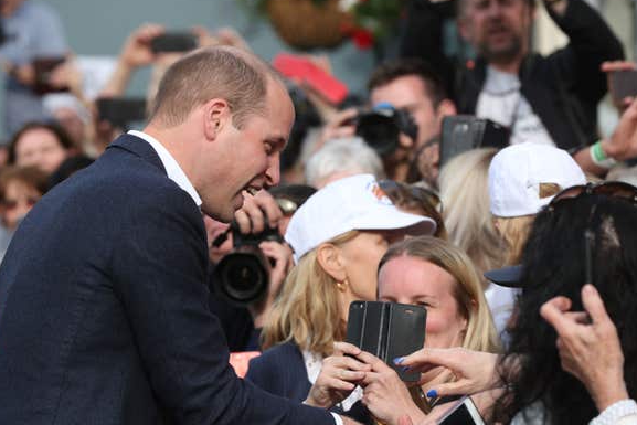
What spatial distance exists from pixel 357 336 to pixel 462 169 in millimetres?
2714

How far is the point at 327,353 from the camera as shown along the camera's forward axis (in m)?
7.85

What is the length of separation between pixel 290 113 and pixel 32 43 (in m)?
12.6

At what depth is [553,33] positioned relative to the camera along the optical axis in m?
19.2

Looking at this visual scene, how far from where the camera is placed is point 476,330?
7.33m

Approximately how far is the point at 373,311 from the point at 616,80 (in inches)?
127

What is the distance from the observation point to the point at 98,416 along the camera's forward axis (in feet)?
18.6

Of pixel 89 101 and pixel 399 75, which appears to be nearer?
pixel 399 75

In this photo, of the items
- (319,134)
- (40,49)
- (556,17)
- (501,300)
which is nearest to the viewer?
(501,300)

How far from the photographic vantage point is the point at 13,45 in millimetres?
18915

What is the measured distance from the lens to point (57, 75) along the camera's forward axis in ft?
55.7

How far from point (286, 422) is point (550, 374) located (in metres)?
0.79

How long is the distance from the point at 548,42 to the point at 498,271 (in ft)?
42.1

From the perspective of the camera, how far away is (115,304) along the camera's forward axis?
5.75 meters

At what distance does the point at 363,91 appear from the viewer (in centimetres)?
2590

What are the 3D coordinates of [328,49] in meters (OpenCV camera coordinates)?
(0.10, -1.60, 25.79)

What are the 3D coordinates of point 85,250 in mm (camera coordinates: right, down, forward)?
(-507, 82, 5724)

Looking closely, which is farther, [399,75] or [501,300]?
[399,75]

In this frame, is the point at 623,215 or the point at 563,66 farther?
the point at 563,66

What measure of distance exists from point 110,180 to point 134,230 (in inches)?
7.3

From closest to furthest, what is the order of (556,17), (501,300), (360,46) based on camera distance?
(501,300), (556,17), (360,46)

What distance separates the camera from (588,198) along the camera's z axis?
18.3ft

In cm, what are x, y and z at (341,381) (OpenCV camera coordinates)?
(6, 41, 646)
